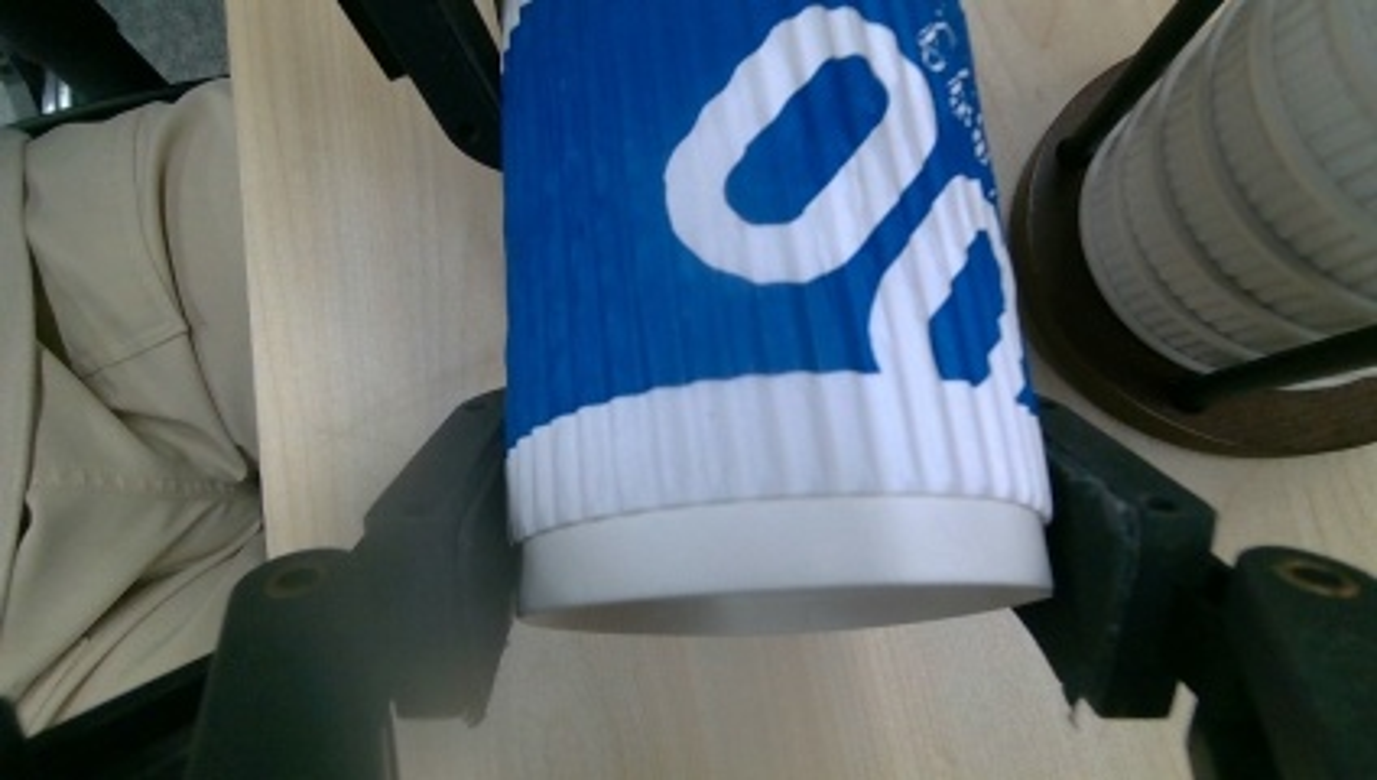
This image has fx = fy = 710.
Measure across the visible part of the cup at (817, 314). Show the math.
Actual size: about 5.0 cm
Edge pixels: (512, 318), (1016, 312)
Size in the image = sqrt((1016 - 512)^2 + (318 - 312)^2) = 504 px
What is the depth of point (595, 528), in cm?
6.3
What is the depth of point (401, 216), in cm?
20.4
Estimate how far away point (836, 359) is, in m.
0.06
